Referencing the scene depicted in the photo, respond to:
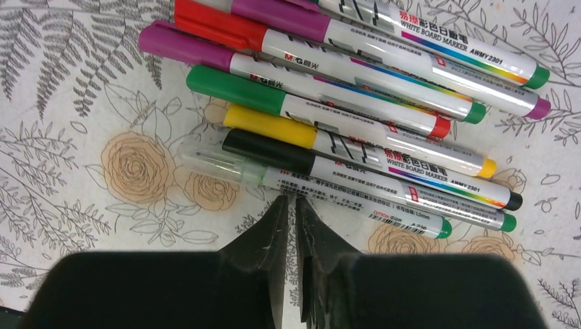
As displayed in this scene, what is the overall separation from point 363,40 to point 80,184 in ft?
0.532

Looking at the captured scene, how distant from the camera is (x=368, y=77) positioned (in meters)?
0.126

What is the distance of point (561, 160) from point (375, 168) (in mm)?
88

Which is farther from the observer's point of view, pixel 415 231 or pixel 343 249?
pixel 415 231

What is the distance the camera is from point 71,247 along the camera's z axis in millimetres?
170

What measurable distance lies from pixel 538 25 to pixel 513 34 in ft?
0.033

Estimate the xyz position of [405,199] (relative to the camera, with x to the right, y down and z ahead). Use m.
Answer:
(0.052, 0.014, 0.137)

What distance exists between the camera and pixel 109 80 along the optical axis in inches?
5.67

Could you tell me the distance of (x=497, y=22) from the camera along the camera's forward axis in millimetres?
125

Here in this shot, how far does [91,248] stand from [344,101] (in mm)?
164

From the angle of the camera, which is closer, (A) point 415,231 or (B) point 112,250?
(A) point 415,231

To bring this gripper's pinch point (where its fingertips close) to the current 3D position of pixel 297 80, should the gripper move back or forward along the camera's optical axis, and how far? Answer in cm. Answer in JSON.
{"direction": "back", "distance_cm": 2.2}

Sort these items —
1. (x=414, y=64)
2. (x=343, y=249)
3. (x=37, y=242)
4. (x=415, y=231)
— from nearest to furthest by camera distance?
(x=343, y=249) → (x=414, y=64) → (x=415, y=231) → (x=37, y=242)

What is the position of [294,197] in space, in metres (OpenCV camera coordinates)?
(0.001, 0.015, 0.150)

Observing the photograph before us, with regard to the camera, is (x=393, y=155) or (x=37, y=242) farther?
(x=37, y=242)

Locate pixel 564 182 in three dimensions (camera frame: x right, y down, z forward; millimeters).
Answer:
(130, 7, 140)

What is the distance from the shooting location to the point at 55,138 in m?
0.154

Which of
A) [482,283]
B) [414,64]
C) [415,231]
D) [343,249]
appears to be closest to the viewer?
[482,283]

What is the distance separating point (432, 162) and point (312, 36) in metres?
0.077

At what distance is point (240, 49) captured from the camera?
0.423 feet

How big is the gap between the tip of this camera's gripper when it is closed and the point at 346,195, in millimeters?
28

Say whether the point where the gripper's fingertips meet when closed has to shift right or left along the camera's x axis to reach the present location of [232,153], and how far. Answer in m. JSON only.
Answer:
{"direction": "left", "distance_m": 0.028}

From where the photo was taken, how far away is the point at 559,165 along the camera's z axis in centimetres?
13.8

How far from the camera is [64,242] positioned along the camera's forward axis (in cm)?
17.0

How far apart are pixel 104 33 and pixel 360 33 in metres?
0.119

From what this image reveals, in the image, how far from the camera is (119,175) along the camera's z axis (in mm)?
157

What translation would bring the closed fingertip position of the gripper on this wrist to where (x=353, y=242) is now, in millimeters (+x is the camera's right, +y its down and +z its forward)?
(33, 21, 7)
